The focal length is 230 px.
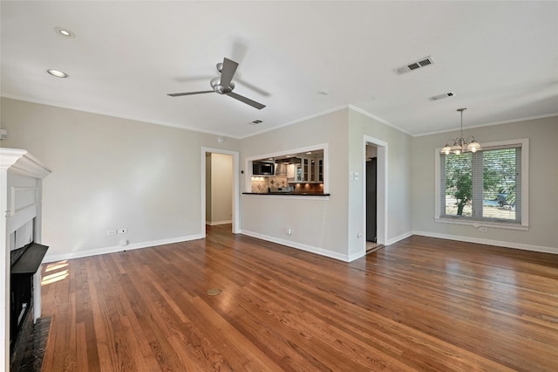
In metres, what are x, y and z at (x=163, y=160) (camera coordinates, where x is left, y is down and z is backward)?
(2.57, -0.57, -5.14)

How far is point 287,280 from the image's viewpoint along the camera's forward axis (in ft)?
10.3

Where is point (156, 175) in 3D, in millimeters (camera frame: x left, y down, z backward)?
(2676, -238, -5051)

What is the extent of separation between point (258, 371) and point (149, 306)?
150 cm

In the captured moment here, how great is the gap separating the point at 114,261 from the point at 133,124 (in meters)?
2.68

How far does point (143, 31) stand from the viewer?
2.14 m

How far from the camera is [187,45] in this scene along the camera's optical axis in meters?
2.35

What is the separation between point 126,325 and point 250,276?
1.54m

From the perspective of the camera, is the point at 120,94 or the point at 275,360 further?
the point at 120,94

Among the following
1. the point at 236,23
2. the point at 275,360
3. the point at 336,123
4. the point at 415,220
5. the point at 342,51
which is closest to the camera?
the point at 275,360

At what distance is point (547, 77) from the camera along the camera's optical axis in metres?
2.96

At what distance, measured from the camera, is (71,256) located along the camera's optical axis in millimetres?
4090

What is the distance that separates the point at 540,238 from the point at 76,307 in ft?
25.1

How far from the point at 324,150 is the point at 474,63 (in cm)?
232

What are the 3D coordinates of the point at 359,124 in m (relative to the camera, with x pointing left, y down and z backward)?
(-1.49, -1.13, -4.26)

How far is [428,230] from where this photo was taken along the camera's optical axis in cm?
602

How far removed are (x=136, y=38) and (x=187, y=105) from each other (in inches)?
70.7

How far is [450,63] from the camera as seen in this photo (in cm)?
265

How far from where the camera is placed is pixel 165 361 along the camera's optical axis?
1.69 metres

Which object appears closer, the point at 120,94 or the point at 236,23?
the point at 236,23

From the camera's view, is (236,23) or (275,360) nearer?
(275,360)

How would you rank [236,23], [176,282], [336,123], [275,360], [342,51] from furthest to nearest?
[336,123] > [176,282] > [342,51] > [236,23] > [275,360]

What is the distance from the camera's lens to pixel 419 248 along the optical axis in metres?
4.82
